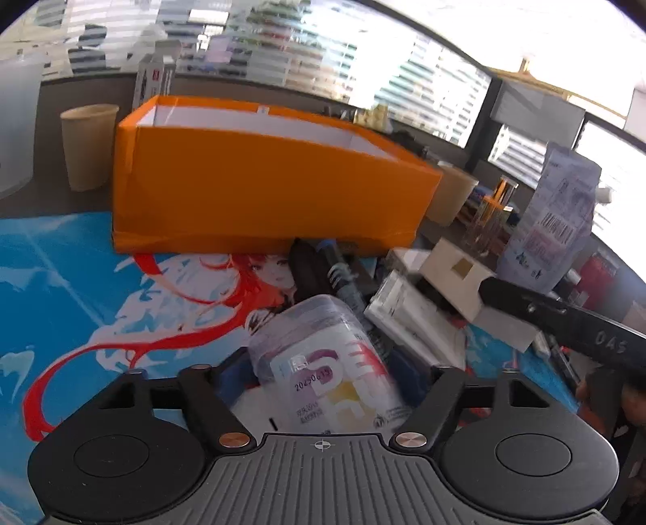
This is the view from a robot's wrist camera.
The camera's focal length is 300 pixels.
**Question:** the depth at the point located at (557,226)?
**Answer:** 274 millimetres

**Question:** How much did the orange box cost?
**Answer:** The photo doesn't show what the box cost, so I can't tell.

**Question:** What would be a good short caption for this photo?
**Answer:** Gripper facing a cluttered tabletop by the windows

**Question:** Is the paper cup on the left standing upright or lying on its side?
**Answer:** Standing upright

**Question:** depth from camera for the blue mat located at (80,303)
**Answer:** 151 millimetres

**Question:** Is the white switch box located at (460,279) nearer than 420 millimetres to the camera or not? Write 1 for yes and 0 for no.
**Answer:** 1

